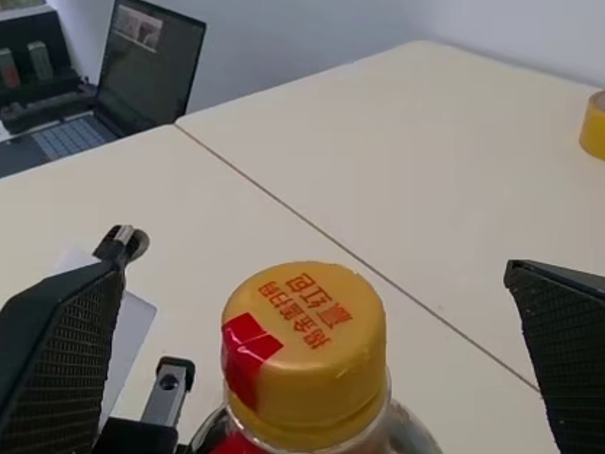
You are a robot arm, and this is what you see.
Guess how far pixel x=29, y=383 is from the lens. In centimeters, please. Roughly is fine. 6 cm
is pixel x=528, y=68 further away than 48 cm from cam yes
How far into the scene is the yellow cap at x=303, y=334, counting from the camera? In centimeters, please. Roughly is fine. 9 cm
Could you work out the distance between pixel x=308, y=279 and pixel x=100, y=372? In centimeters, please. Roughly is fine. 4 cm
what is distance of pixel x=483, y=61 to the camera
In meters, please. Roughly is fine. 0.69 m
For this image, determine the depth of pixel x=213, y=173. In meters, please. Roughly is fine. 0.49 m
